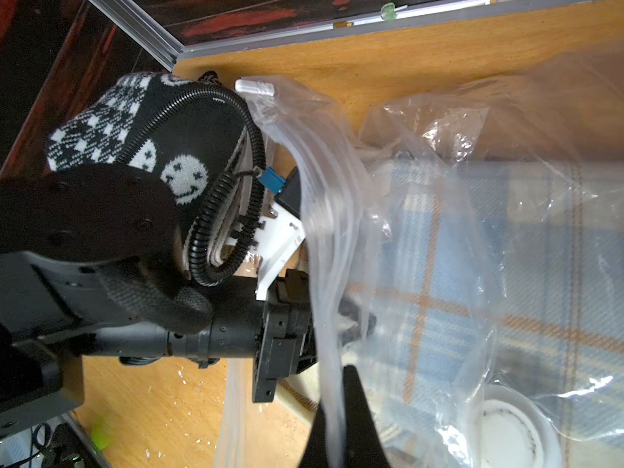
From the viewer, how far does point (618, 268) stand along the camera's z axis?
0.145 metres

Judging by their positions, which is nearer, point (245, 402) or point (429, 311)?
point (429, 311)

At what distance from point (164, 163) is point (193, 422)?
329 mm

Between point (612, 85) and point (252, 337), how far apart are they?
0.386 metres

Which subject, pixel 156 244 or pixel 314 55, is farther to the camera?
pixel 314 55

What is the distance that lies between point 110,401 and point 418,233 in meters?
0.550

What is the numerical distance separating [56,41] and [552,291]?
832 mm

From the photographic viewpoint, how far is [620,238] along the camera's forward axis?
5.87 inches

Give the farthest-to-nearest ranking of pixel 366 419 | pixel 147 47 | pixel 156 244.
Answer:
pixel 147 47
pixel 156 244
pixel 366 419

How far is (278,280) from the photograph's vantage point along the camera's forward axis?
7.64 inches

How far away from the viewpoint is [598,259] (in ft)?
0.496

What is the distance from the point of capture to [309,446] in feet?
0.208

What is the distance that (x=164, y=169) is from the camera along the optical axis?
1.197ft

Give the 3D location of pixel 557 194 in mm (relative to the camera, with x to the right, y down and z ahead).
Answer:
(178, -27, 177)

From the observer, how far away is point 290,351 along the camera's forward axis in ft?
0.579

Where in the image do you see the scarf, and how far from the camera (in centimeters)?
(563, 282), 15.7 centimeters

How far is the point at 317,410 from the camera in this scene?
74 mm

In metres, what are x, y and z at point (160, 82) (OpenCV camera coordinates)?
(-0.209, -0.197, 0.380)
